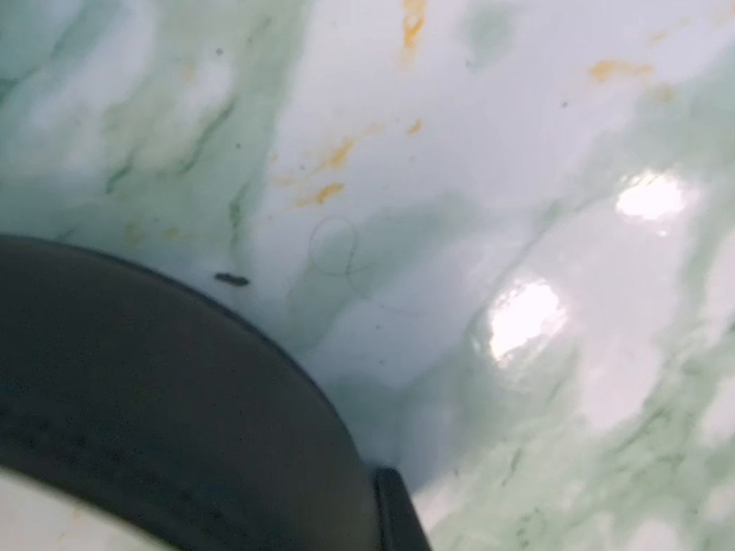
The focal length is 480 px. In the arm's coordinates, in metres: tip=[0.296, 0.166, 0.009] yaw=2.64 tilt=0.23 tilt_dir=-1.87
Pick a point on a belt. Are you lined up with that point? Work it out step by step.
Belt: at (283, 515)
Spot straight below the gripper: (334, 492)
Gap right in the image ≈ -0.005 m
Gap up in the image ≈ 0.022 m (measured in the arm's xy plane; from this camera angle, the point appears below the landing spot)
Image right, in the arm's axes = (cos(yaw), sin(yaw)) = (cos(2.64), sin(2.64)) = (-0.877, 0.481)
Image up, in the arm's axes = (-sin(yaw), cos(yaw)) = (-0.481, -0.877)
Move = gap right × image right + gap up × image up = -0.005 × (-0.877, 0.481) + 0.022 × (-0.481, -0.877) = (-0.006, -0.022) m
New position = tip + move = (0.296, 0.166) + (-0.006, -0.022) = (0.290, 0.144) m
Length of the move = √((-0.006)² + (-0.022)²) = 0.023 m
Lined up (within 0.02 m)? 0.023 ≥ 0.02, so no
